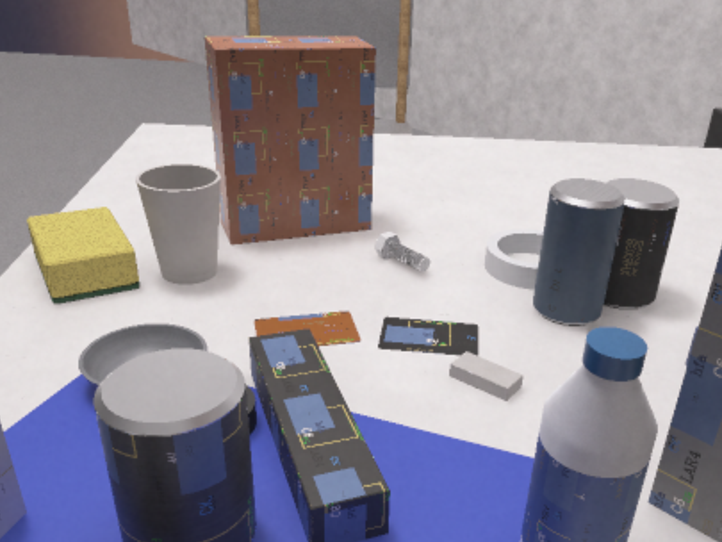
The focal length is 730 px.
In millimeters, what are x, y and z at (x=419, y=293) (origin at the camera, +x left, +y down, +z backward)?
(-58, 22, -714)

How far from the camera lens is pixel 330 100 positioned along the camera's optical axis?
2.520 ft

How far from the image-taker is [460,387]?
57.3 centimetres

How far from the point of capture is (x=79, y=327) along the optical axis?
648 millimetres

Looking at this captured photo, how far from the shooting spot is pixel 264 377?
52.1 cm

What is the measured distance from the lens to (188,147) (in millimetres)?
1095

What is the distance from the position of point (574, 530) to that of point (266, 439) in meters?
0.23

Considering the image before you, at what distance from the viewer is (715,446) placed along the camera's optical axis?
40.9 centimetres

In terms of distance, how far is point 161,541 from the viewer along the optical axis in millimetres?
389

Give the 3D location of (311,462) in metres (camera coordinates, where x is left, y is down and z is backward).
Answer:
(0.030, 0.115, -0.441)

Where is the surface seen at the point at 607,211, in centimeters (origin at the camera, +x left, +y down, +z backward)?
(-20.8, -5.1, -60.8)

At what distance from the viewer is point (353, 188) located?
0.82 meters

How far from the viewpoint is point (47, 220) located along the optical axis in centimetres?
74.7
